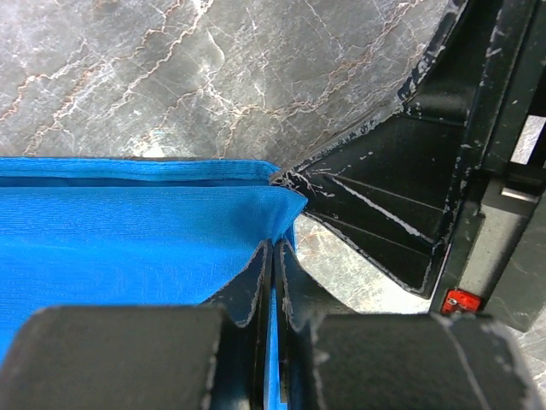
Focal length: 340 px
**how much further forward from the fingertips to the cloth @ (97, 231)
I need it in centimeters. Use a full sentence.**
Ignoring sideways offset, the cloth @ (97, 231) is ahead of the fingertips along the tool axis by 0.8 cm.

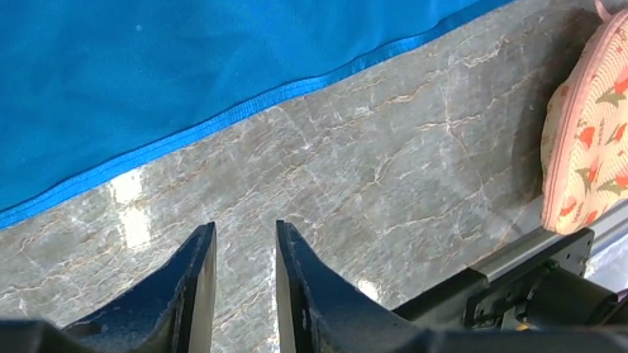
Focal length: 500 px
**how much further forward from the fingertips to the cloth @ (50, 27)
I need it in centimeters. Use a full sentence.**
Ignoring sideways offset, the cloth @ (50, 27) is ahead of the fingertips along the tool axis by 8.2 cm.

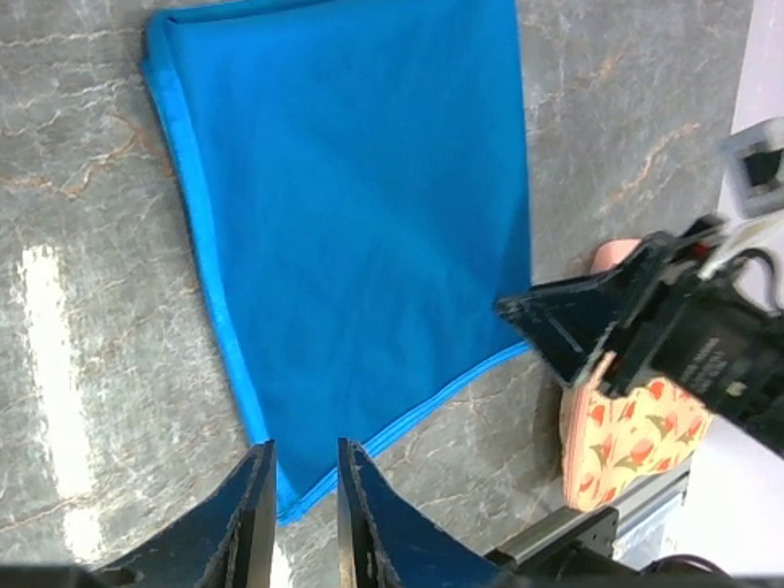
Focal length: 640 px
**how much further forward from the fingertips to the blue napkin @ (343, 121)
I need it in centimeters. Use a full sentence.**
Ignoring sideways offset, the blue napkin @ (343, 121) is ahead of the fingertips along the tool axis by 22.1 cm.

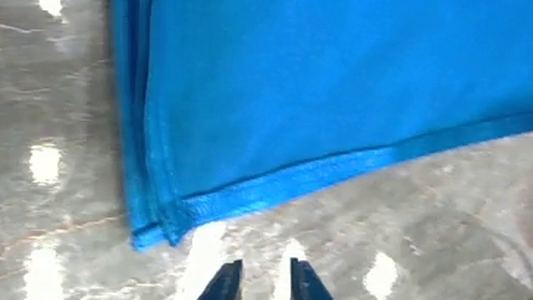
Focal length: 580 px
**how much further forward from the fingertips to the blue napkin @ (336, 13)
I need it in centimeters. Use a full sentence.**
Ignoring sideways offset, the blue napkin @ (336, 13) is ahead of the fingertips along the tool axis by 7.9 cm.

